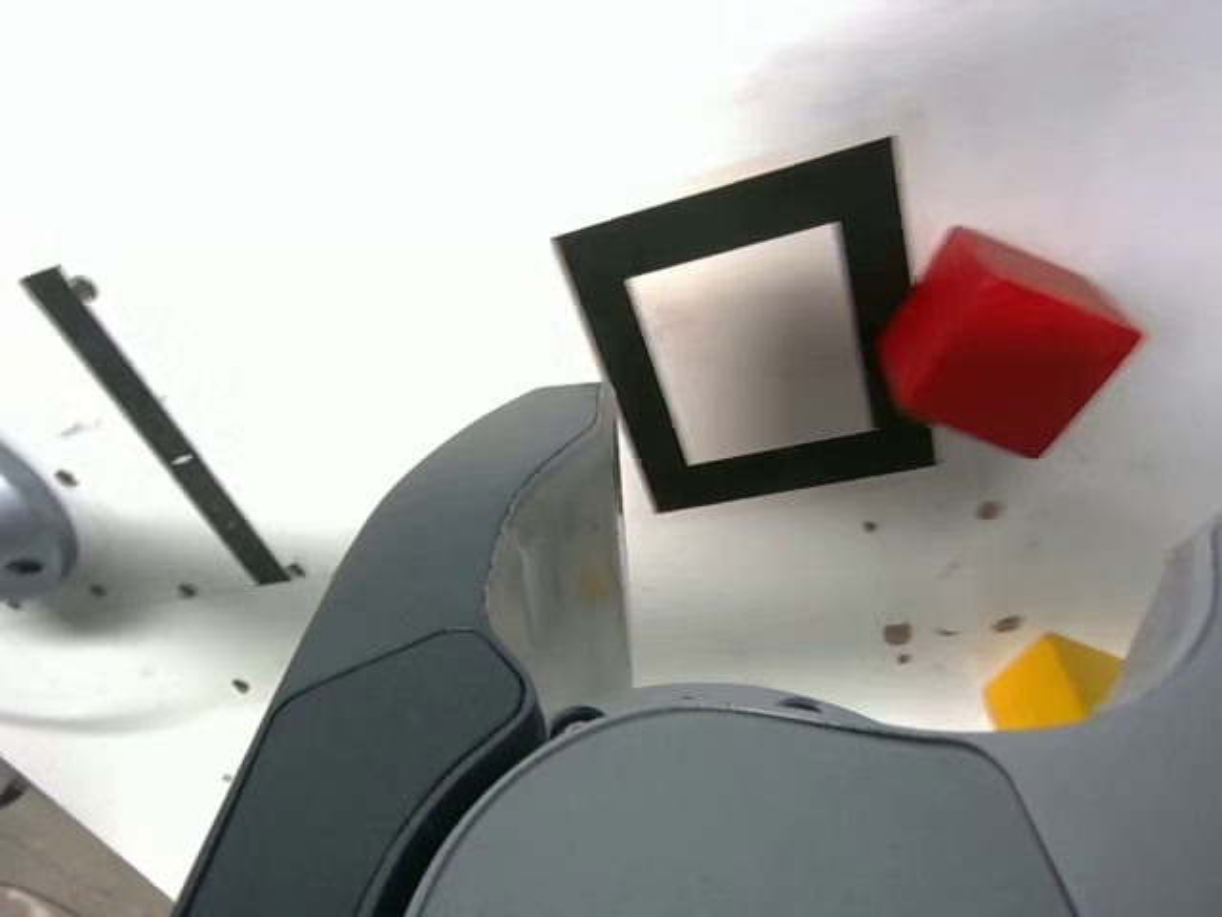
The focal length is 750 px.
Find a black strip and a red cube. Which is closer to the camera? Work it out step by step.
Black strip: at (48, 287), depth ~ 26.1 cm
Red cube: at (1003, 342), depth ~ 17.8 cm
Comparison: 17.8 < 26.1
Answer: red cube
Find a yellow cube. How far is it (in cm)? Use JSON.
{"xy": [1062, 677], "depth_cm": 26.4}
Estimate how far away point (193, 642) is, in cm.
36.9
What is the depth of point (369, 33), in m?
0.198
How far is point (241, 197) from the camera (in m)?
0.231
